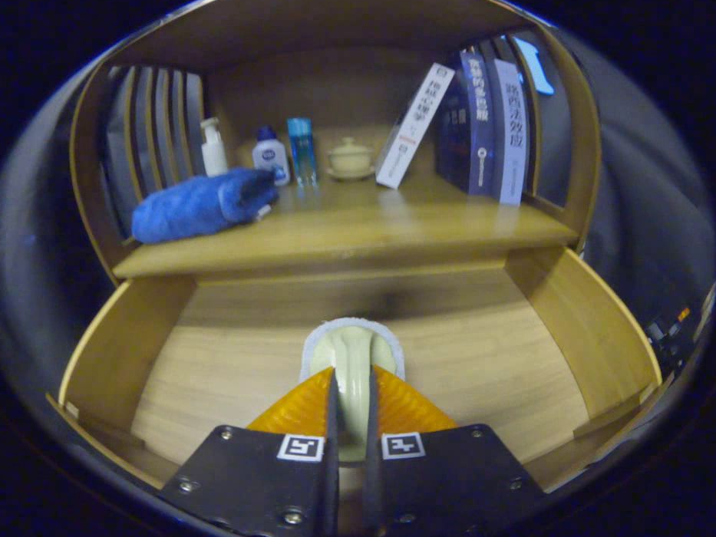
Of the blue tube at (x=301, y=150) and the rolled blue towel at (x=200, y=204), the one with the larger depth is the blue tube.
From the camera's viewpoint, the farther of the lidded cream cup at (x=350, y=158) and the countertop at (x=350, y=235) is the lidded cream cup.
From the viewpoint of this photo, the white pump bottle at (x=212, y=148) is 34.0 cm away.
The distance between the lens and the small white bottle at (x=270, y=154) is 38.0 cm.
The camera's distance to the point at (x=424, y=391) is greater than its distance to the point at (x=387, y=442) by 12.3 cm.
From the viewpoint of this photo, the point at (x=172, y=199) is 21.9 cm away.
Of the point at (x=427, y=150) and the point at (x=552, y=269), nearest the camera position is the point at (x=552, y=269).
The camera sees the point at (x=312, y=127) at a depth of 41.4 cm.
